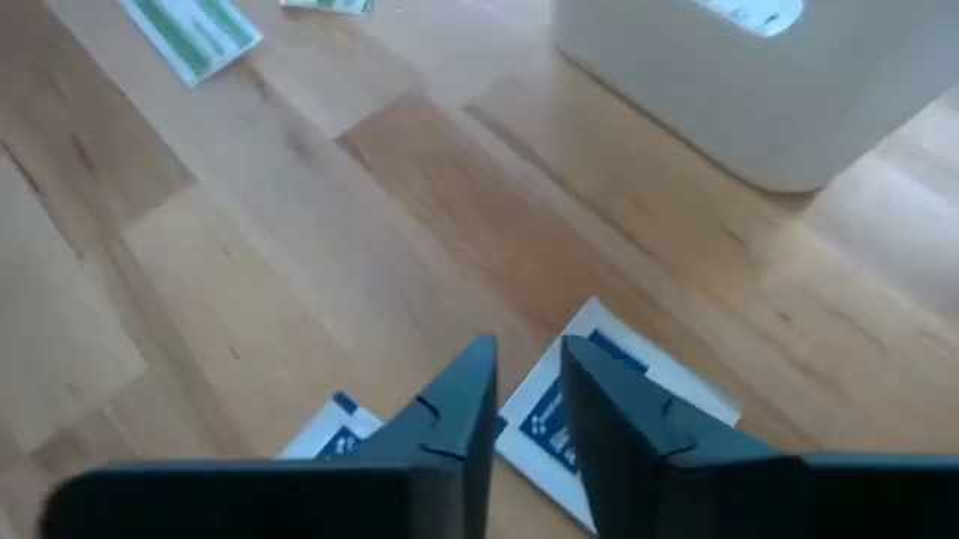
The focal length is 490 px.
Operator: In this image, should the gripper shift left or right to widen the gap between itself and the white bin at (781, 81)?
Robot: left
Operator: The green-and-white strip at (201, 35): which way does the white bin at (781, 81) have to move to get there, right or left?
Robot: left
Operator: If the gripper were moved 0.09 m forward, would its fingertips pass beyond the white bin at (781, 81)? Yes or no?
Robot: yes
